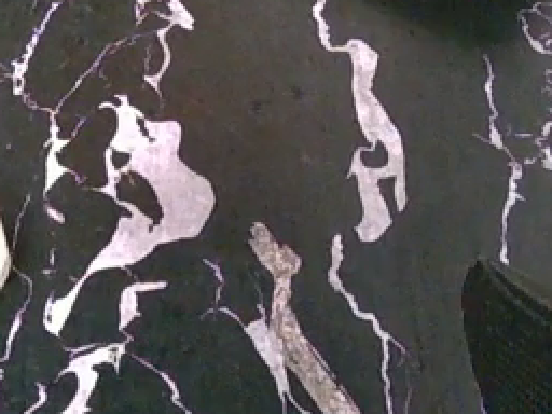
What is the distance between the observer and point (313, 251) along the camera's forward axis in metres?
0.196

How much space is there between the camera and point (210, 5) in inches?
8.43

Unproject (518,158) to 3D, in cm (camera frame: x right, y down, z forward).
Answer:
(5.8, -1.2, 20.6)

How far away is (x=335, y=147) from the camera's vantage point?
204 mm

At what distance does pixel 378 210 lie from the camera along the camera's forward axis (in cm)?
20.0

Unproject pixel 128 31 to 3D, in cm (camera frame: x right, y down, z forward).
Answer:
(-3.7, -4.4, 21.0)

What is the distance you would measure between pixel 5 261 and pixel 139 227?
3.1 cm

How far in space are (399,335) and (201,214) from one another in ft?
0.172

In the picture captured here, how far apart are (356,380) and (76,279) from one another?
6.6 centimetres

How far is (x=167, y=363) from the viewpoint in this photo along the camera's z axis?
7.29 inches

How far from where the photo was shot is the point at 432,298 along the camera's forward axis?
0.637 feet

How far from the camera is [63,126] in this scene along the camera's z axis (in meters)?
0.201

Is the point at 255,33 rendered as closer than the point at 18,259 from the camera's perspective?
No

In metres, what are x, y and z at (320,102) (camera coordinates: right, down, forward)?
(0.011, -0.026, 0.207)

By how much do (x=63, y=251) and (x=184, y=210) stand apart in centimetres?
2.9

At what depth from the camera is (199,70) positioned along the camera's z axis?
20.8 centimetres

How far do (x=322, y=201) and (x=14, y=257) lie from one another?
7.2 cm

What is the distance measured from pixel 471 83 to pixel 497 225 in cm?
3.7

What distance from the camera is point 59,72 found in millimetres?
205

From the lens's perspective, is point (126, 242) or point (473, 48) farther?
point (473, 48)
